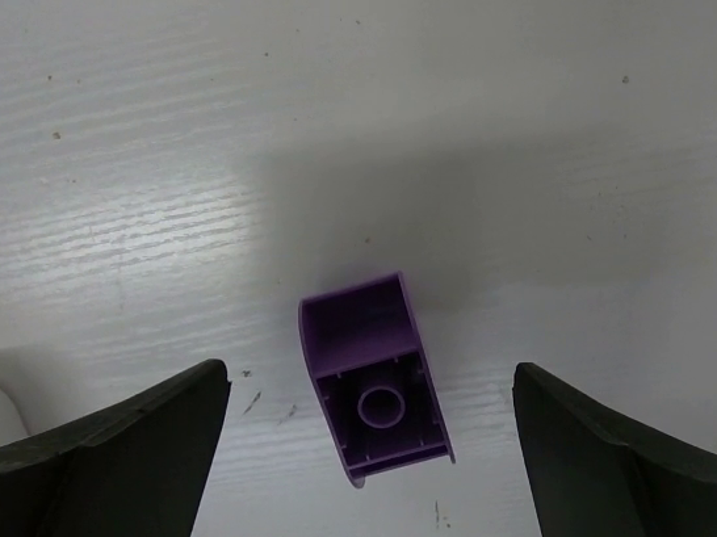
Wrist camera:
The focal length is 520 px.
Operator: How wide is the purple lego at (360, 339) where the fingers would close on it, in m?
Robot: Around 0.035 m, I'd say.
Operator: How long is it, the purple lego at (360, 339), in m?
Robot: 0.059 m, roughly.
